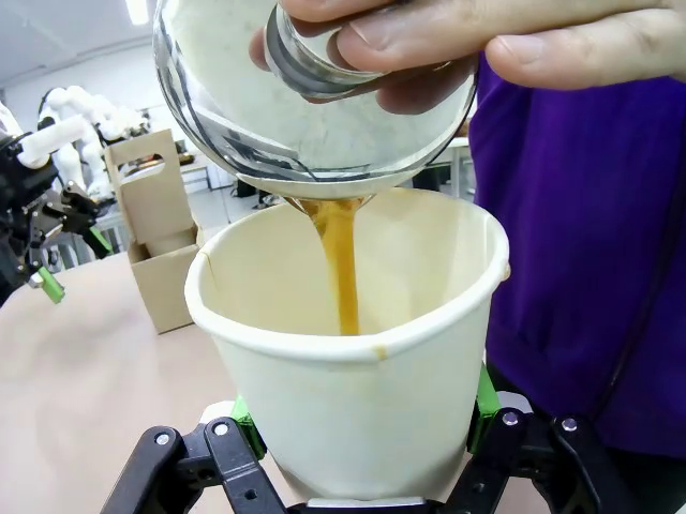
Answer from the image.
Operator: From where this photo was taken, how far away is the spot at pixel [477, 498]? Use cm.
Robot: Around 7.0 centimetres.
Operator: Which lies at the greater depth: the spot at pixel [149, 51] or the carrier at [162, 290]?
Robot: The spot at pixel [149, 51].
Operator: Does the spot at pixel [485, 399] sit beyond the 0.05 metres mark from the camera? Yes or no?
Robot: Yes.
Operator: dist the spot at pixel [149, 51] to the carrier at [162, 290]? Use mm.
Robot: Around 6147 millimetres.
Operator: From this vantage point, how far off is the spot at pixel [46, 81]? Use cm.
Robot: Around 430.2 centimetres.
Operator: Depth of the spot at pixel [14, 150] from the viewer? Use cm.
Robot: Around 26.0 centimetres.
